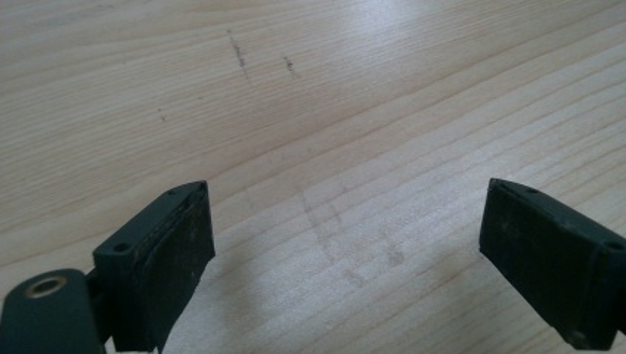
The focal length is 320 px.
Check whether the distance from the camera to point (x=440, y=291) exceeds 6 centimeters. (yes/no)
Yes

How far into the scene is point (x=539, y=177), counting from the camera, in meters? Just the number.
0.123

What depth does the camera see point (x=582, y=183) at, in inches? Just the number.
4.8

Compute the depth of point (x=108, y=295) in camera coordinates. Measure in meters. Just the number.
0.060

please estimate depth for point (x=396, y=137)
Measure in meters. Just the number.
0.134

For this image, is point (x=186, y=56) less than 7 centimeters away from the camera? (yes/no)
No

